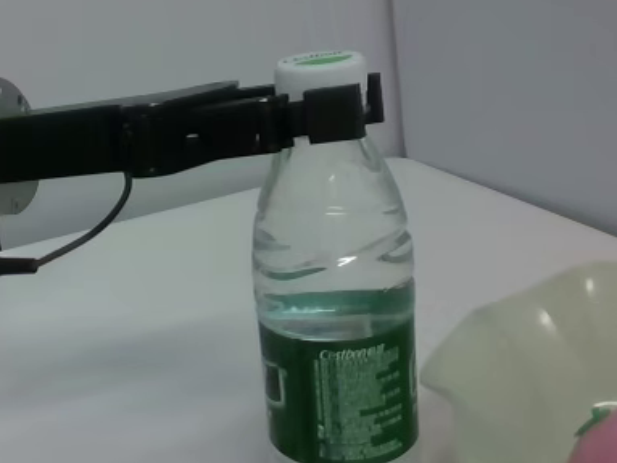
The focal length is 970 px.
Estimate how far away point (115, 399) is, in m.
0.518
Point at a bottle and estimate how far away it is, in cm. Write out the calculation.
Position in the image: (334, 289)
Endpoints: (259, 331), (413, 320)
Size in pixels = sqrt((413 - 259)^2 + (331 - 320)^2) = 154 px
Real size: about 5.6 cm
Distance from the camera = focal length * real size / size in pixels = 970 * 5.6 / 154 = 35.3 cm
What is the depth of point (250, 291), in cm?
62.6
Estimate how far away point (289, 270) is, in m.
0.350
